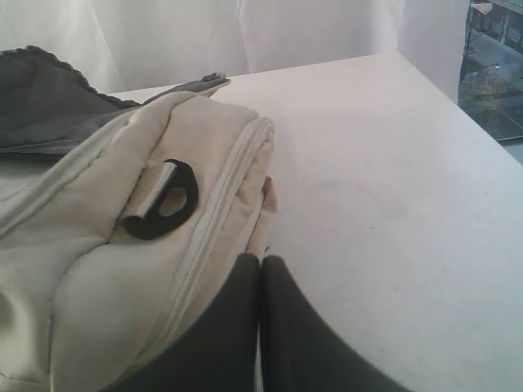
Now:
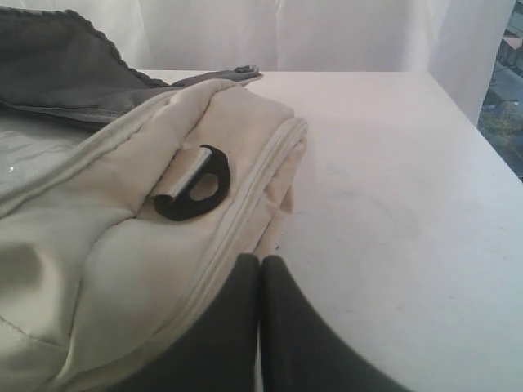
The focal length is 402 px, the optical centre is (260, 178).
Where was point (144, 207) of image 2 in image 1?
[115, 230]
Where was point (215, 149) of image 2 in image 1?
[179, 162]
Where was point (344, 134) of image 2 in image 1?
[320, 125]
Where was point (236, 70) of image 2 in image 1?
[203, 79]
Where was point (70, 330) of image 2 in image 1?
[48, 366]
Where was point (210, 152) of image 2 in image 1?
[174, 166]
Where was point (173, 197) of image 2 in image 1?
[141, 216]
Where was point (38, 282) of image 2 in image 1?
[11, 324]
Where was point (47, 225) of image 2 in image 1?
[13, 266]
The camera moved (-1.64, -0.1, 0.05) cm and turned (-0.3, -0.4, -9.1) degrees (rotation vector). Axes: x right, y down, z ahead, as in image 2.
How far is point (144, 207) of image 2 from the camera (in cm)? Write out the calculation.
Match in image 1: (115, 230)
Lens distortion: small
With the camera's turn undone = (115, 230) rotated by (0.3, 0.4, 9.1) degrees = (112, 204)
Parallax in x = 112 − 144 = -32 px
Pixels from centre = 112 − 260 = -148 px
Depth = (focal length × move right − pixels from centre × move ahead) / parallax = (402 × (-1.64) − (-148) × 0.05) / (-32) = (-659.28 − (-7.4)) / (-32) = -651.88 / (-32) = 20.4 cm
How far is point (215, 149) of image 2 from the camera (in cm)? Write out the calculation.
Match in image 1: (179, 162)
Lens distortion: small
With the camera's turn undone = (179, 162) rotated by (0.3, 0.4, 9.1) degrees = (186, 148)
Parallax in x = 186 − 215 = -29 px
Pixels from centre = 186 − 260 = -74 px
Depth = (focal length × move right − pixels from centre × move ahead) / parallax = (402 × (-1.64) − (-74) × 0.05) / (-29) = (-659.28 − (-3.7)) / (-29) = -655.58 / (-29) = 22.6 cm
